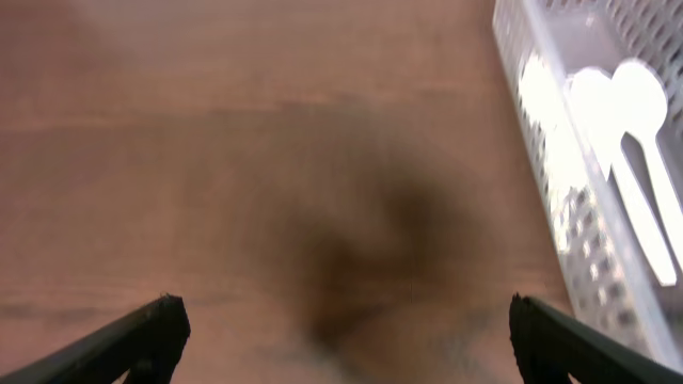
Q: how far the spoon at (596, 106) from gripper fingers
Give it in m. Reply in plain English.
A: The spoon at (596, 106) is located 0.309 meters from the end effector's fingertips.
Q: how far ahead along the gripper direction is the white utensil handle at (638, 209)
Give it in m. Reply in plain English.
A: The approach-axis offset between the TCP and the white utensil handle at (638, 209) is 0.148 meters.
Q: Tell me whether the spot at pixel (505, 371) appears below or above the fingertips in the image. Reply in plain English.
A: The spot at pixel (505, 371) appears below the fingertips in the image.
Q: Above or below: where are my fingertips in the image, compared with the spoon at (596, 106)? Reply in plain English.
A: In the image, the fingertips are below the spoon at (596, 106).
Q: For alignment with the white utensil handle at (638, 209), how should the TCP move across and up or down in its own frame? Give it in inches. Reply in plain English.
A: The sideways and vertical offset from the gripper's axis to the white utensil handle at (638, 209) is 8.5 inches right and 1.9 inches down.
